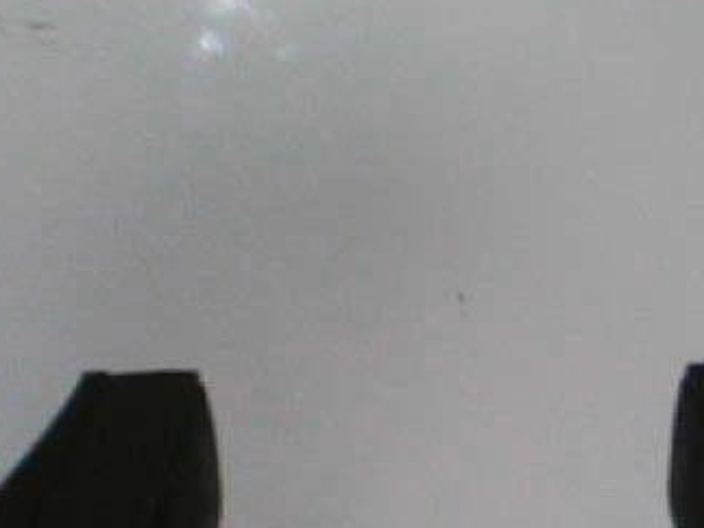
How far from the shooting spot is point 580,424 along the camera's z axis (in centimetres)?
39.1

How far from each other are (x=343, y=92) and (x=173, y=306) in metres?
0.105

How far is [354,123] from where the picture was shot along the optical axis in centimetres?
41.8

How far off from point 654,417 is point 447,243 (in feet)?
0.322

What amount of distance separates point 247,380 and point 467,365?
0.080 m

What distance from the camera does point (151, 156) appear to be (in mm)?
416

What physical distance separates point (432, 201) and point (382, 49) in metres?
0.066

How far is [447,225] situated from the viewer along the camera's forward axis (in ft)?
1.339

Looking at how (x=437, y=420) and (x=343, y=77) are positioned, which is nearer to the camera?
(x=437, y=420)

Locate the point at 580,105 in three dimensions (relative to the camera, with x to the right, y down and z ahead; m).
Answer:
(0.091, -0.062, 0.418)

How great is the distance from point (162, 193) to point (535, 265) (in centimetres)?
14.4

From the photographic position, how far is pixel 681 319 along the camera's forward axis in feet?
1.309

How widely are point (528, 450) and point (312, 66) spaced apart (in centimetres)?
16.8

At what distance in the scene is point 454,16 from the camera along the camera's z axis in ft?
1.402

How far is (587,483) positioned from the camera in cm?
38.7

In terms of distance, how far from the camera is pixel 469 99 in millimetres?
419

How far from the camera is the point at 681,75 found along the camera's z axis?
420 millimetres

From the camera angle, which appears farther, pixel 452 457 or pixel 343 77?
pixel 343 77

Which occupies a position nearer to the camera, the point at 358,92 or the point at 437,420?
the point at 437,420

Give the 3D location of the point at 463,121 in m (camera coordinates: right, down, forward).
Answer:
(0.044, -0.056, 0.417)

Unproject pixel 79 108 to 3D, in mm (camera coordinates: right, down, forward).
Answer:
(-105, -61, 421)
